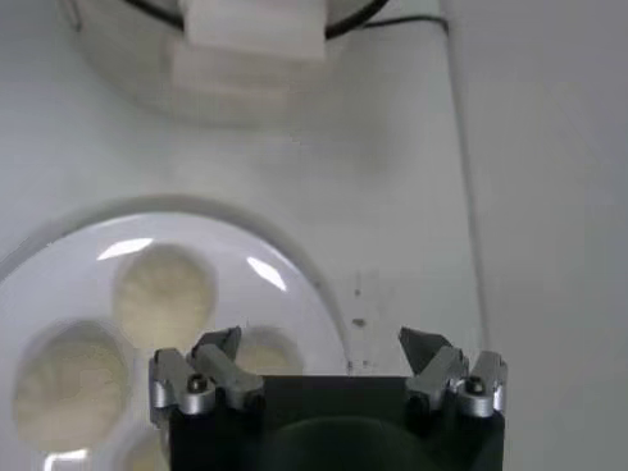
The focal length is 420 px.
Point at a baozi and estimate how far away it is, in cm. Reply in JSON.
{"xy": [163, 293], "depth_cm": 35.4}
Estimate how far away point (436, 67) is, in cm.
46.7
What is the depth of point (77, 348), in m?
0.330
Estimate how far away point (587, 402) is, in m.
0.384
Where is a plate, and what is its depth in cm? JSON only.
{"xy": [16, 301], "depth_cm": 31.8}
